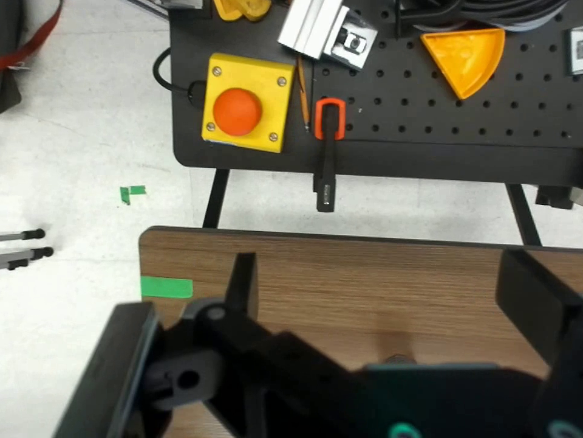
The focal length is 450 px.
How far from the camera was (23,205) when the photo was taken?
1.31 metres

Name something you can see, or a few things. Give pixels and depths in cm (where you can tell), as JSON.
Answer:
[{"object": "gray block", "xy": [399, 359]}, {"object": "emergency stop", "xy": [238, 112], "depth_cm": 35.5}]

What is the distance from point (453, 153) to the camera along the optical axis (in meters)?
0.43

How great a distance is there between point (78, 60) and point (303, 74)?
3.239 feet

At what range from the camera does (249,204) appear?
48.47 inches

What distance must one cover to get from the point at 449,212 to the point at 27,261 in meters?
1.18

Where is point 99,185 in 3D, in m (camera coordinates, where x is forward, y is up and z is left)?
(1.269, 0.093, 0.540)

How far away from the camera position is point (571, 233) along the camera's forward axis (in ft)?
3.69

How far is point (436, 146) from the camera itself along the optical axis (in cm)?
43.4

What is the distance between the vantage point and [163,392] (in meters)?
0.11

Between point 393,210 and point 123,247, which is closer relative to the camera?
point 393,210

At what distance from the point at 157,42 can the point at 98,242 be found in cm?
58.9

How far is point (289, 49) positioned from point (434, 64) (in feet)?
0.44

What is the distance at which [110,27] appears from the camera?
115.2cm

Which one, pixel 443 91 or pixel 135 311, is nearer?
pixel 135 311

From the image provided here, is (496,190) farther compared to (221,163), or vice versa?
(496,190)

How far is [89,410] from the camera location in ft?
0.27

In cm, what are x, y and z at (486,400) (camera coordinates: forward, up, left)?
(8.6, -3.5, -3.8)
